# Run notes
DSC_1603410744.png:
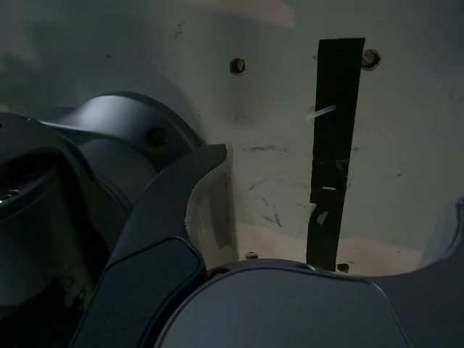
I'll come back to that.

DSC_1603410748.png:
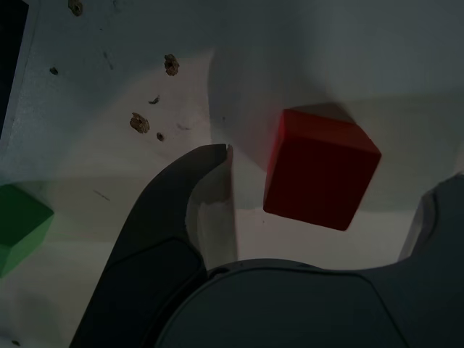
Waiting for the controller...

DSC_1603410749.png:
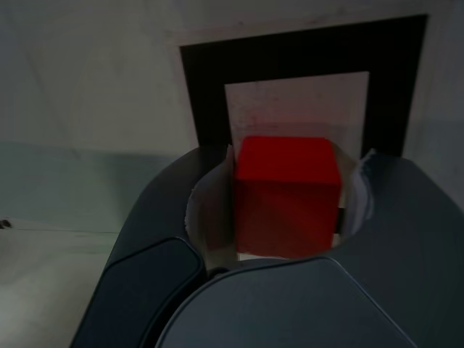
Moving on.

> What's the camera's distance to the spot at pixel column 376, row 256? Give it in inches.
2.4
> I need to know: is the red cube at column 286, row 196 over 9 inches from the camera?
Nope.
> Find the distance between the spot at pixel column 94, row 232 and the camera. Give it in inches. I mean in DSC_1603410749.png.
7.8
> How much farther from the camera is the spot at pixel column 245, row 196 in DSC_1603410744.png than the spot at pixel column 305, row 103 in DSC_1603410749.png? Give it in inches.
2.5
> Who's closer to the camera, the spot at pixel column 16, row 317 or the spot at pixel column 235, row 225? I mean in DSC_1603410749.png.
spot at pixel column 235, row 225
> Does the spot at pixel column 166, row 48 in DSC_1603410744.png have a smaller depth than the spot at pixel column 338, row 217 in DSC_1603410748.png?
Nope.
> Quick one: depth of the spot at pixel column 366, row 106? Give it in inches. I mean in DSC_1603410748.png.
5.5
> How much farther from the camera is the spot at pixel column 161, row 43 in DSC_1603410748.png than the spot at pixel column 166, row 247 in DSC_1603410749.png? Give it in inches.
2.8
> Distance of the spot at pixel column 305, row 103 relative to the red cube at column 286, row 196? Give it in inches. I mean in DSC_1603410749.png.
1.8
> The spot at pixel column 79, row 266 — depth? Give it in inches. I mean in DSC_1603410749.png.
8.8
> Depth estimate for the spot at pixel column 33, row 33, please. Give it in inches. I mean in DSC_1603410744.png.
6.8
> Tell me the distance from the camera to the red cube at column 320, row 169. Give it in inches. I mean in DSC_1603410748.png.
4.5
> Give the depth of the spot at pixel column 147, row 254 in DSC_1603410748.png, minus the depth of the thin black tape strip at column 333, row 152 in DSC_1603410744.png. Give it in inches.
-3.5
